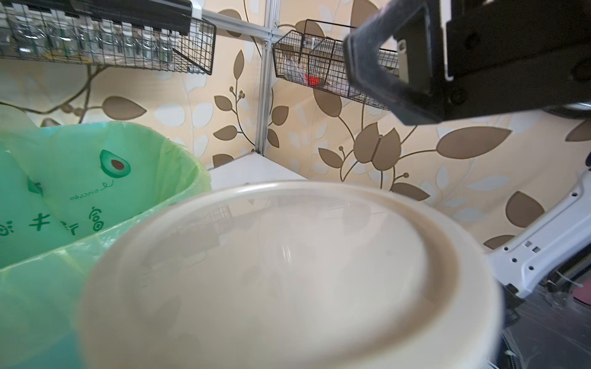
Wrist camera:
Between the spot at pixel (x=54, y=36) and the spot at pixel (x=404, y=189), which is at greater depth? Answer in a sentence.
The farther one is the spot at pixel (x=404, y=189).
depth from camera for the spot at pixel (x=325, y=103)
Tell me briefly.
Close to 0.725 meters.
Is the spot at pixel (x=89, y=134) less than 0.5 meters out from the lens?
Yes.
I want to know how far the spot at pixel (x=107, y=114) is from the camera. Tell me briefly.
Around 0.445 meters.
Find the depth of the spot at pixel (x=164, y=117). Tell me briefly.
Around 0.546 meters.
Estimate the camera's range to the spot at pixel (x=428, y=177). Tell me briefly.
Around 0.632 meters.
